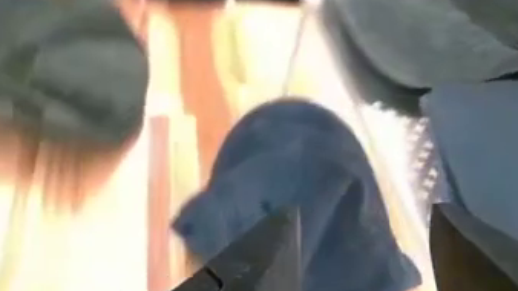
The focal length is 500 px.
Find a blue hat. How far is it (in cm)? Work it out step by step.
Position in the image: (290, 164)
Endpoints: (218, 156), (420, 281)
Apparent size = √((420 - 218)² + (281 - 156)²) = 238 px
Actual size ≈ 20.6 cm
Depth = focal length × actual size / apparent size = 500 × 20.6 / 238 = 43.3 cm
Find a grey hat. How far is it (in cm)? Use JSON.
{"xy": [20, 57], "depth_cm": 45.5}
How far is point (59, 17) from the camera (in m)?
0.478
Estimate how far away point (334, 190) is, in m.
0.401
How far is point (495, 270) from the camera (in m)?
0.074
